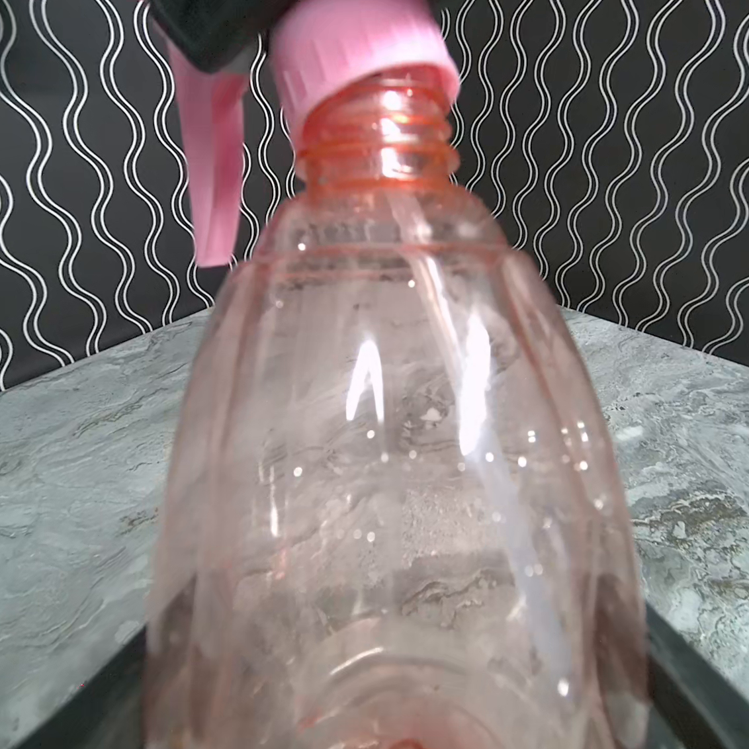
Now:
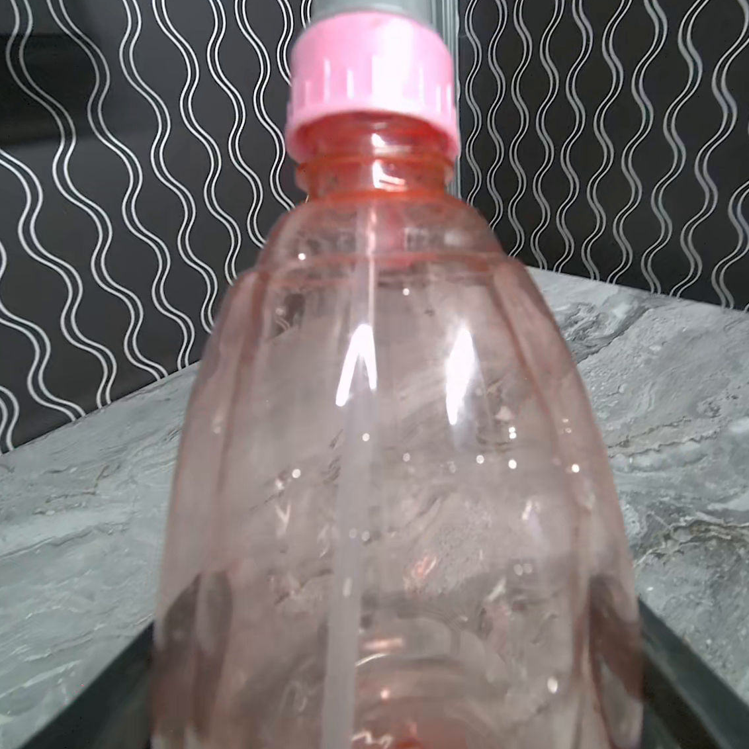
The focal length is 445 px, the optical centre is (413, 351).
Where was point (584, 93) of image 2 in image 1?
[515, 113]
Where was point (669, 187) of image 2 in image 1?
[583, 212]
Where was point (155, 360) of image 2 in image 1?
[60, 345]
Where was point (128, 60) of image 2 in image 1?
[39, 13]
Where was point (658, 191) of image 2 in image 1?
[573, 214]
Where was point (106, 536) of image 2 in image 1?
[7, 540]
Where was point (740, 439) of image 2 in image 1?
[623, 446]
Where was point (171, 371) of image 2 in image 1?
[78, 358]
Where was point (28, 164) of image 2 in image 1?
out of view
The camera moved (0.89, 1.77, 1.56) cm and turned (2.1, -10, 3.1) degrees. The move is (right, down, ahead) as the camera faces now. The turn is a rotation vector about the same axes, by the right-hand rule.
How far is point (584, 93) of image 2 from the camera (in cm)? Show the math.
Same point in image 1: (515, 113)
Lens distortion: small, but non-square pixels can throw off triangulation
Depth ~ 55.7 cm
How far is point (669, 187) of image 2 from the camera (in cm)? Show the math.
Same point in image 1: (583, 212)
Lens distortion: small, but non-square pixels can throw off triangulation
Depth ~ 53.4 cm
